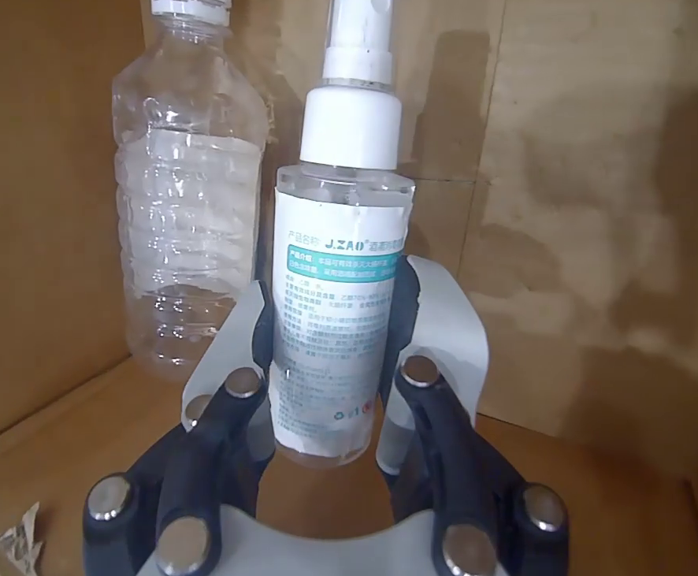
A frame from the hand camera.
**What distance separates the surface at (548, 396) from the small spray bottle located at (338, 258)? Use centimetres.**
12.3 centimetres

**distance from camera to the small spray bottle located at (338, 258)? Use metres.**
0.101 metres

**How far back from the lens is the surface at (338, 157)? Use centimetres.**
9.8 centimetres

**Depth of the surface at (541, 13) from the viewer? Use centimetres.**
11.8 centimetres

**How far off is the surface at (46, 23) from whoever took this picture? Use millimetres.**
148 millimetres

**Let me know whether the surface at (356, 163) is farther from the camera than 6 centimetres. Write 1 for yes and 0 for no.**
1

